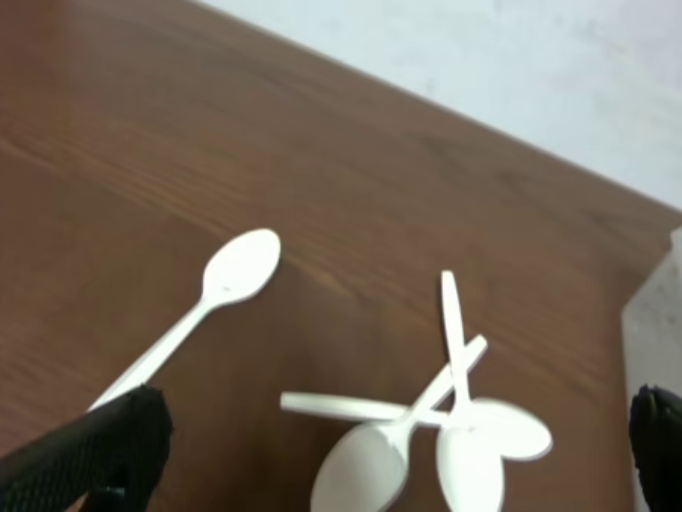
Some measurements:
How far left/right must the TCP travel to sit in line with the spoon at pixel 241,267?
Answer:
9.7 cm left
What's the depth to the spoon at pixel 241,267?
Answer:
~31.3 cm
I need to know whether the white handle at pixel 143,368 is less than 51 cm from the hand's fingertips.
Answer:
yes
